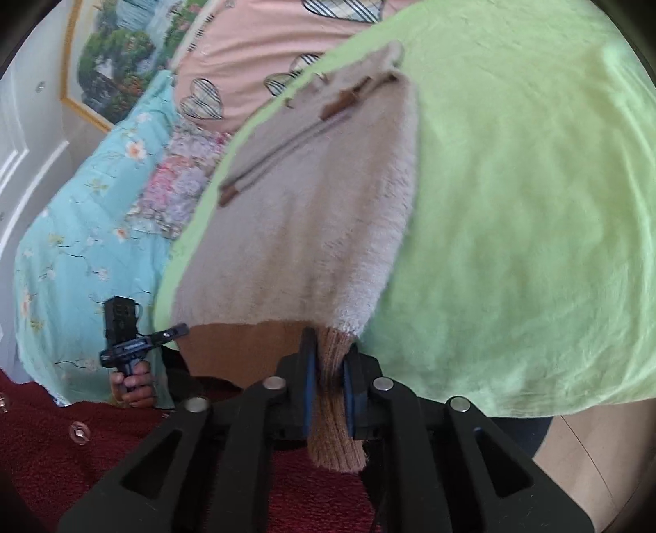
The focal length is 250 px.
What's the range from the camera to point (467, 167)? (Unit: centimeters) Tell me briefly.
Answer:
10.6 centimeters, roughly.
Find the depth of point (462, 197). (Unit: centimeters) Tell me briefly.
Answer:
That's 10.2 centimeters.
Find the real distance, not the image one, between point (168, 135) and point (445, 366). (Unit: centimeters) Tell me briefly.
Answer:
It comes to 108.1 centimeters.
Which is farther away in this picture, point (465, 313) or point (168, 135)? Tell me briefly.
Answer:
My answer is point (168, 135).
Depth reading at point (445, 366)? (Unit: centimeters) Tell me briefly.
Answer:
Close to 9.3 centimeters.
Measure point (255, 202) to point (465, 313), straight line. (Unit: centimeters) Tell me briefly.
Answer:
I get 33.2 centimeters.
